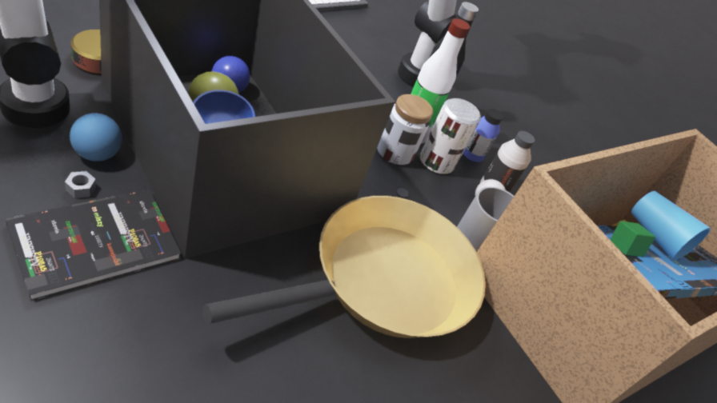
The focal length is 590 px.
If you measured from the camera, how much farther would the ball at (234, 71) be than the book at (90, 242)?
244 mm
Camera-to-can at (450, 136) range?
971 mm
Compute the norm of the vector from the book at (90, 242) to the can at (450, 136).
563 mm
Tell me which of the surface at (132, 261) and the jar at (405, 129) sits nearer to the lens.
the surface at (132, 261)
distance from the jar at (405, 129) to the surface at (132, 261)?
466 mm
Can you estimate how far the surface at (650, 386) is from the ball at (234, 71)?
796 mm
